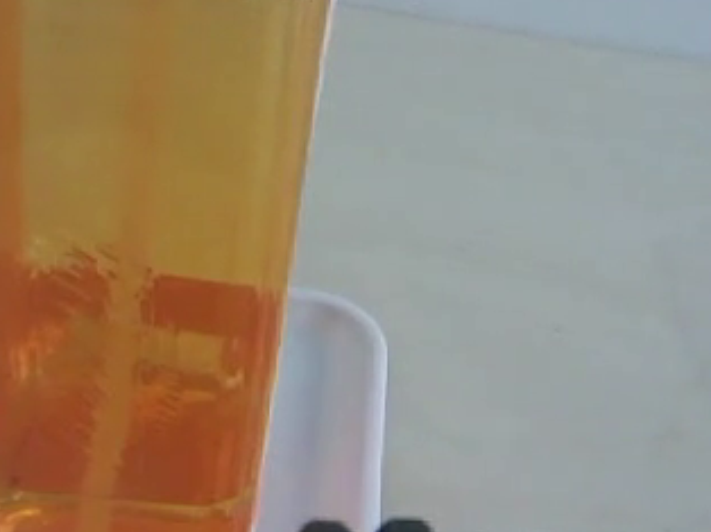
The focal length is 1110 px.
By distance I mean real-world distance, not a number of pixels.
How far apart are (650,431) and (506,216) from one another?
0.150 m

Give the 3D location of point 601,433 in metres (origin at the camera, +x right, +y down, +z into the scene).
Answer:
(0.092, 0.063, 0.414)

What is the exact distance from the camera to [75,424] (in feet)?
0.870

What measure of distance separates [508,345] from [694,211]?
0.163m

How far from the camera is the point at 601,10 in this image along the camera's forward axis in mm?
701

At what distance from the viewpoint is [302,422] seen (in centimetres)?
39.7

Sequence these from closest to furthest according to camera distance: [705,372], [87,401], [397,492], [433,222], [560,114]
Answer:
1. [87,401]
2. [397,492]
3. [705,372]
4. [433,222]
5. [560,114]

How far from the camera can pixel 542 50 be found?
2.305ft

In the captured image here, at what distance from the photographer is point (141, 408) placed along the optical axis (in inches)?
10.38

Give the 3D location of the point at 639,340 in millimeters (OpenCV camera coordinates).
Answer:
(119, 31, 464)

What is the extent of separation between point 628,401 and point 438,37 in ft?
1.104

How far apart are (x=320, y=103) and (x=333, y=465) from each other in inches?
10.87

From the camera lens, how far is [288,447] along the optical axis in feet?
1.267

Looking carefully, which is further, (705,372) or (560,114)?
(560,114)

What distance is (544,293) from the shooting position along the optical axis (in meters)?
0.485

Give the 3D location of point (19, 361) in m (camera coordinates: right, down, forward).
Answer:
(-0.075, 0.021, 0.252)

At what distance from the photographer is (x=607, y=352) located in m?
0.456

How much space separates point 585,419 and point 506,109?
255 millimetres

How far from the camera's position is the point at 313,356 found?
0.428m

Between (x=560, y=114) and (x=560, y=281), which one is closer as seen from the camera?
(x=560, y=281)

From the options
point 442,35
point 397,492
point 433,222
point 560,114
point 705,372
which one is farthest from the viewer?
point 442,35

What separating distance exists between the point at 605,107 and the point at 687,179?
0.268 ft

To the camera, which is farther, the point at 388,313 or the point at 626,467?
the point at 388,313
